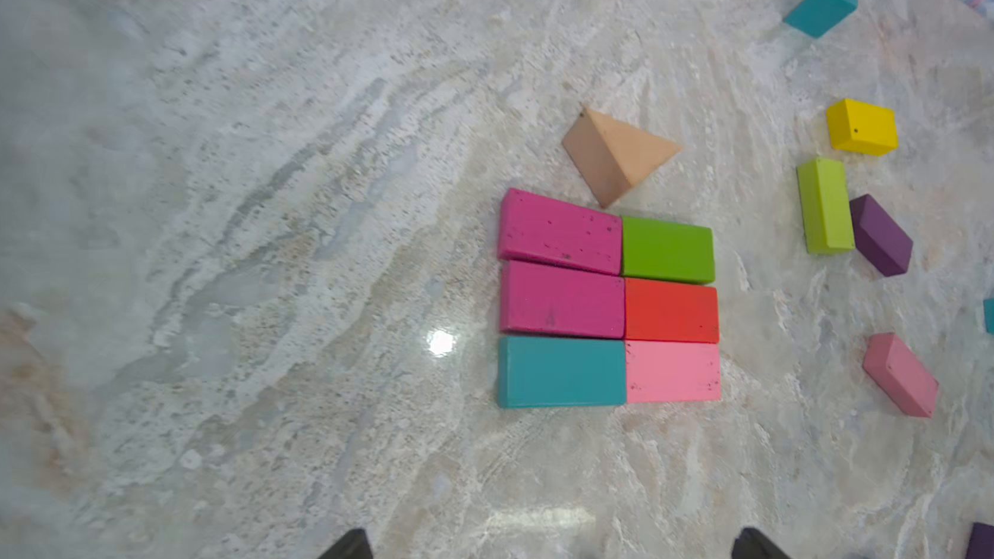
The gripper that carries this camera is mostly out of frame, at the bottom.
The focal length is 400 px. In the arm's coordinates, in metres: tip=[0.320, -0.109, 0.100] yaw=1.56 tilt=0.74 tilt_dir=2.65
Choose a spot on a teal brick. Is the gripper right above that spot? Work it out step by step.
Teal brick: pixel (553, 371)
Going straight down, the gripper lands at: (478, 473)
Gap right in the image ≈ 0.030 m
Gap up in the image ≈ 0.041 m
Image right, in the arm's axes = (cos(yaw), sin(yaw)) = (cos(1.56), sin(1.56)) = (0.011, 1.000)
Image up, in the arm's axes = (-sin(yaw), cos(yaw)) = (-1.000, 0.011)
Move = gap right × image right + gap up × image up = 0.030 × (0.011, 1.000) + 0.041 × (-1.000, 0.011) = (-0.041, 0.030) m
Target = tip + move = (0.320, -0.109) + (-0.041, 0.030) = (0.279, -0.079) m
Distance to move = √((-0.041)² + 0.030²) = 0.051 m
Lined up (within 0.02 m)? 0.051 ≥ 0.02, so no
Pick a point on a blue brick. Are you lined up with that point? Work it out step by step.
Blue brick: pixel (831, 2)
Going straight down, the gripper lands at: (478, 473)
Gap right in the image ≈ 0.240 m
Gap up in the image ≈ 0.288 m
Image right, in the arm's axes = (cos(yaw), sin(yaw)) = (cos(1.56), sin(1.56)) = (0.011, 1.000)
Image up, in the arm's axes = (-sin(yaw), cos(yaw)) = (-1.000, 0.011)
Move = gap right × image right + gap up × image up = 0.240 × (0.011, 1.000) + 0.288 × (-1.000, 0.011) = (-0.285, 0.243) m
Target = tip + move = (0.320, -0.109) + (-0.285, 0.243) = (0.035, 0.134) m
Distance to move = √((-0.285)² + 0.243²) = 0.375 m
Lined up (within 0.02 m)? 0.375 ≥ 0.02, so no
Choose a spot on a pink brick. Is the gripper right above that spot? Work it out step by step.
Pink brick: pixel (898, 371)
Going straight down, the gripper lands at: (478, 473)
Gap right in the image ≈ 0.292 m
Gap up in the image ≈ 0.043 m
Image right, in the arm's axes = (cos(yaw), sin(yaw)) = (cos(1.56), sin(1.56)) = (0.011, 1.000)
Image up, in the arm's axes = (-sin(yaw), cos(yaw)) = (-1.000, 0.011)
Move = gap right × image right + gap up × image up = 0.292 × (0.011, 1.000) + 0.043 × (-1.000, 0.011) = (-0.040, 0.292) m
Target = tip + move = (0.320, -0.109) + (-0.040, 0.292) = (0.280, 0.183) m
Distance to move = √((-0.040)² + 0.292²) = 0.295 m
Lined up (within 0.02 m)? 0.295 ≥ 0.02, so no
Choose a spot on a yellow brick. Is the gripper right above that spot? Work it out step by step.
Yellow brick: pixel (862, 126)
Going straight down, the gripper lands at: (478, 473)
Gap right in the image ≈ 0.281 m
Gap up in the image ≈ 0.215 m
Image right, in the arm's axes = (cos(yaw), sin(yaw)) = (cos(1.56), sin(1.56)) = (0.011, 1.000)
Image up, in the arm's axes = (-sin(yaw), cos(yaw)) = (-1.000, 0.011)
Move = gap right × image right + gap up × image up = 0.281 × (0.011, 1.000) + 0.215 × (-1.000, 0.011) = (-0.212, 0.283) m
Target = tip + move = (0.320, -0.109) + (-0.212, 0.283) = (0.108, 0.174) m
Distance to move = √((-0.212)² + 0.283²) = 0.354 m
Lined up (within 0.02 m)? 0.354 ≥ 0.02, so no
